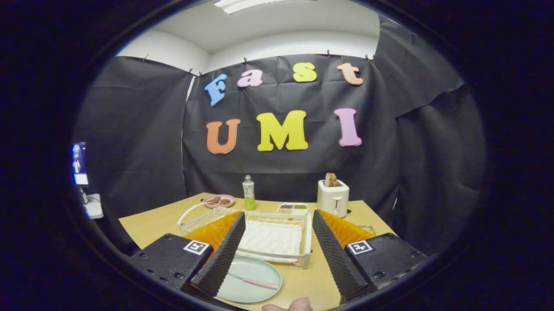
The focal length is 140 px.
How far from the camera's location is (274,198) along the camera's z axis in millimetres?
943

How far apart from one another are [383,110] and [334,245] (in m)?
1.181

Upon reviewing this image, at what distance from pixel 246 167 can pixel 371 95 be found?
1.191 m

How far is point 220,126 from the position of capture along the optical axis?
100.4 centimetres

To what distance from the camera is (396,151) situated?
30.48 inches

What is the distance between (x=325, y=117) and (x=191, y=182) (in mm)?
1217

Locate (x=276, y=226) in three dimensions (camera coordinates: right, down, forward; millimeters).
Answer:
(-18, 300, 486)

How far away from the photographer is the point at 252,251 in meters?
0.268

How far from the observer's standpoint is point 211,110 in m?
1.012

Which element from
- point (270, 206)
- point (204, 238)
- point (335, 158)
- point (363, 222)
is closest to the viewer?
point (204, 238)

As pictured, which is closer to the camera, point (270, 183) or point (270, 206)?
point (270, 206)

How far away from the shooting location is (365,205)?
0.647m

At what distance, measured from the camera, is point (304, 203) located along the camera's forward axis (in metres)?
0.760

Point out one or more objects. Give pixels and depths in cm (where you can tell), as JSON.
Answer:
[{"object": "white toaster", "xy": [333, 196], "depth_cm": 54.5}, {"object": "white basket handle", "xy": [183, 216]}, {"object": "small divided tray", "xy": [293, 208], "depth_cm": 70.0}, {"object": "pale green plate", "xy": [250, 278]}, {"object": "white wire dish rack", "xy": [264, 235]}, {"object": "wooden table", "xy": [147, 222]}]

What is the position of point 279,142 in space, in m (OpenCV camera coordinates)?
(-0.011, -0.135, 0.965)

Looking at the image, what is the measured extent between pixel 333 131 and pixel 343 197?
56.4 cm

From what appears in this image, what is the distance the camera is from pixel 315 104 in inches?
37.12

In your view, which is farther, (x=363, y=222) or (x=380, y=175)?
(x=380, y=175)
